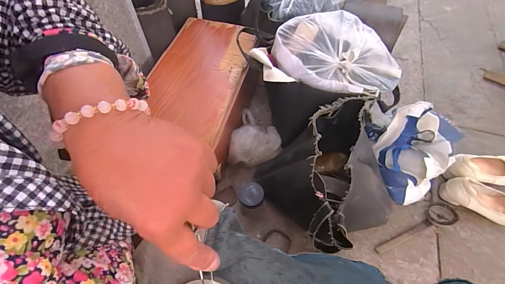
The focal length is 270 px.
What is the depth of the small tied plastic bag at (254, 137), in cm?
78.4
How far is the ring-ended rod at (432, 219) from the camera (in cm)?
68.8
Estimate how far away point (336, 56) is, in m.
0.616
